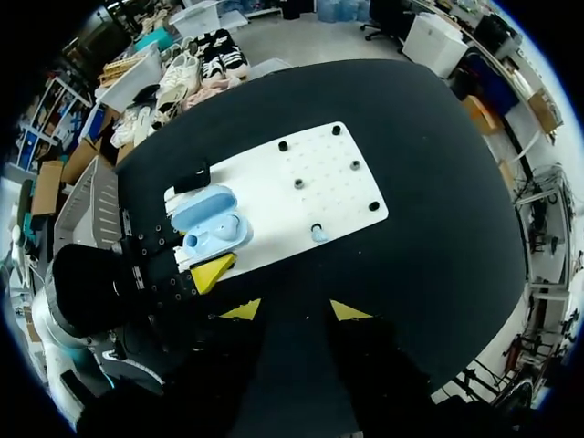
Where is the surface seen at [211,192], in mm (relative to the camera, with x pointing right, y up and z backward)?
(-52, 22, -108)

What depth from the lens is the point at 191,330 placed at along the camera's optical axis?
0.23 metres

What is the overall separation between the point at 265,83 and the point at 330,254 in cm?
32.4

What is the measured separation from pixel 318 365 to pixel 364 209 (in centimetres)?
22.5

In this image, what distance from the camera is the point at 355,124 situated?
0.26 metres

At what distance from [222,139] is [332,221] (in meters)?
0.21

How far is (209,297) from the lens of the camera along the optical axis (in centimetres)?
23.7

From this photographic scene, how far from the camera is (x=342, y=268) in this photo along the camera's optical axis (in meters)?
0.24

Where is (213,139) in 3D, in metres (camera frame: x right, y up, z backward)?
(-0.134, 0.147, -0.270)

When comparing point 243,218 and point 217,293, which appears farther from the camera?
point 217,293

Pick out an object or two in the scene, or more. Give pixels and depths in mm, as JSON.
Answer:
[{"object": "loose earbud", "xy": [317, 232], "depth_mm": 203}, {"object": "open case", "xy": [212, 228], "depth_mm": 119}]

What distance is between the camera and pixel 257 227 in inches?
9.37

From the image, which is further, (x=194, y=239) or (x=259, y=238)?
(x=259, y=238)

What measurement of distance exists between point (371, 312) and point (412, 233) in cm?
12.5

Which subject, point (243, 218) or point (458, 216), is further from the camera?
point (458, 216)

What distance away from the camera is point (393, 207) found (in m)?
0.24

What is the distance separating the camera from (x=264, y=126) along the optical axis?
0.878ft

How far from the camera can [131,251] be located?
0.12m
